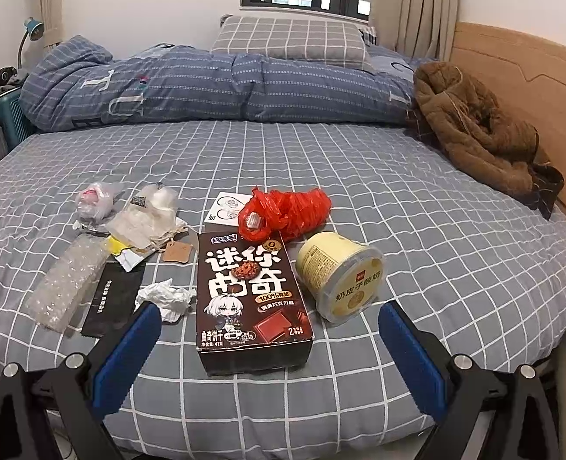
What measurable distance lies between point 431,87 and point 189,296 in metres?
0.973

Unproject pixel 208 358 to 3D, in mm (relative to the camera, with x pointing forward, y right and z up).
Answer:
(183, -56, -98)

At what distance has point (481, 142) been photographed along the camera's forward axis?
0.620m

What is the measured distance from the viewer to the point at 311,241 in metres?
0.280

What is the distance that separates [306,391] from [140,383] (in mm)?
150

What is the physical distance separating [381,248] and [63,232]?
19.46 inches

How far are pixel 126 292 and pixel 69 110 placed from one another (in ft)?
3.067

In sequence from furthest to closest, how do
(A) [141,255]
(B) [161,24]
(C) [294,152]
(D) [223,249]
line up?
(B) [161,24], (C) [294,152], (A) [141,255], (D) [223,249]

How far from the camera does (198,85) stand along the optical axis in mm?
718

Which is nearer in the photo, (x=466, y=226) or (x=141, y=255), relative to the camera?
(x=141, y=255)

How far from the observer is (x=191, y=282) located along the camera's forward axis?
0.290 meters

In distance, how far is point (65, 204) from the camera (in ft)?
1.262

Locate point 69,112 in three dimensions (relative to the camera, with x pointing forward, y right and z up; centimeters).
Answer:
(71.1, -81.5, 45.5)

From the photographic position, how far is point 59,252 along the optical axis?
0.298 m

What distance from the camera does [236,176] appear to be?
1.650 ft

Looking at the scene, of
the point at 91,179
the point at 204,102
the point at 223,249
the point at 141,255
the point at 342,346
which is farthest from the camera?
the point at 204,102

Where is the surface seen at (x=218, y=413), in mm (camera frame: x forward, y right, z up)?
(186, -53, -157)

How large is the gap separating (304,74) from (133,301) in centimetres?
80.3

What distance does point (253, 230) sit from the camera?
0.289m

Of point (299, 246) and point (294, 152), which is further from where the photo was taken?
point (294, 152)

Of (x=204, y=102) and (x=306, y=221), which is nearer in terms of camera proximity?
(x=306, y=221)

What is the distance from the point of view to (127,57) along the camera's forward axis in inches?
37.57

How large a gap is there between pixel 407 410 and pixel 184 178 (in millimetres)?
504
